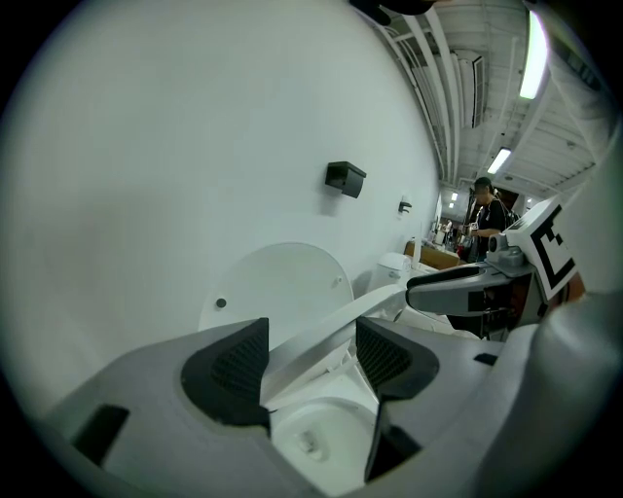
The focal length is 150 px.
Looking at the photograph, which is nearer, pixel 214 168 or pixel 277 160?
pixel 214 168

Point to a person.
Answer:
[484, 209]

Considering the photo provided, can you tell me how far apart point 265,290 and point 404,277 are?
1.036 metres

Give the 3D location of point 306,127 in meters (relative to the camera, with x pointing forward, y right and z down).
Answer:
(0.467, -0.018, -0.456)

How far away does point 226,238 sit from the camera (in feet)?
1.393

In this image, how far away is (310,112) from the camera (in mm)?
450

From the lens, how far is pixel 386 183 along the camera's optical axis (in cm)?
101.6

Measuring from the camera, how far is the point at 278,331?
0.879ft

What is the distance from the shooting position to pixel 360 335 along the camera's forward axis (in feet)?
0.267

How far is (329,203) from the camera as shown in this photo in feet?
2.228

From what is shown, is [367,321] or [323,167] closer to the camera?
[367,321]

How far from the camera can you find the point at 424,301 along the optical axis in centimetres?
11.3

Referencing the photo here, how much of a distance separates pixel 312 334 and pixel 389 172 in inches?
50.79

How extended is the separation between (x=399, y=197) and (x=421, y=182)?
3.473ft

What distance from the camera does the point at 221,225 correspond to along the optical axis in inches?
15.84

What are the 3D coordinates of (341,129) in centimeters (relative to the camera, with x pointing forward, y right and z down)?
(57.6, 14.3, -55.6)

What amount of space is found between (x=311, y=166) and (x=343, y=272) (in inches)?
17.57

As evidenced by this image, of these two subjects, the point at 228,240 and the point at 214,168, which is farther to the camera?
the point at 228,240
